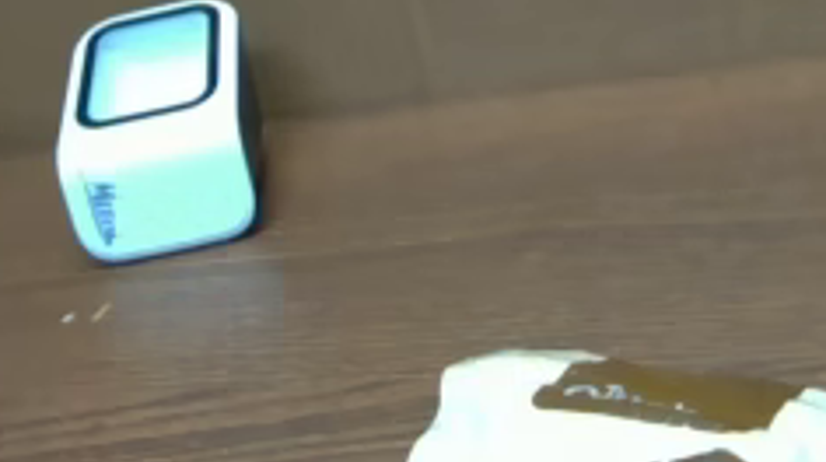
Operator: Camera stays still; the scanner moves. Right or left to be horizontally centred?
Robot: right
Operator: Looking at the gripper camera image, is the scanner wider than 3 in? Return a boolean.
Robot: True
